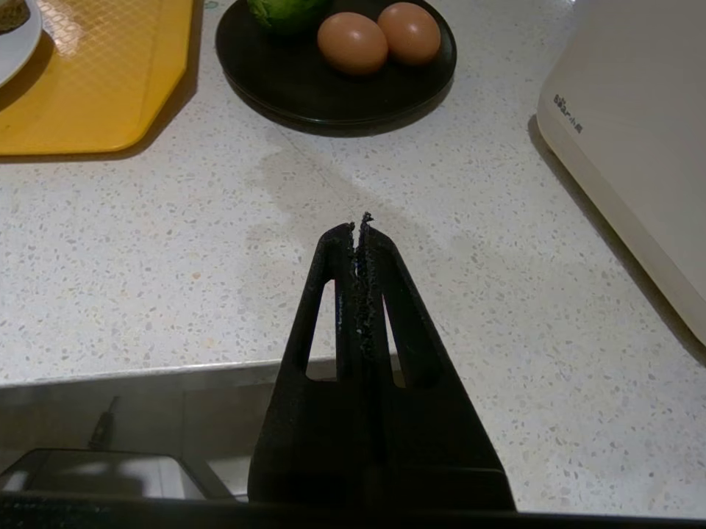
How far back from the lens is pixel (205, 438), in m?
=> Maybe 0.278 metres.
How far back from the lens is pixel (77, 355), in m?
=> Maybe 0.265 metres.
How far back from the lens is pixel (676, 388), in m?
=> Maybe 0.312 metres.
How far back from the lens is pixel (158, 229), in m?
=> Maybe 0.314 metres.
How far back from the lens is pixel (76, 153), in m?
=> Maybe 0.336 metres.
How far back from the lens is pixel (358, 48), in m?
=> Maybe 0.377 metres.
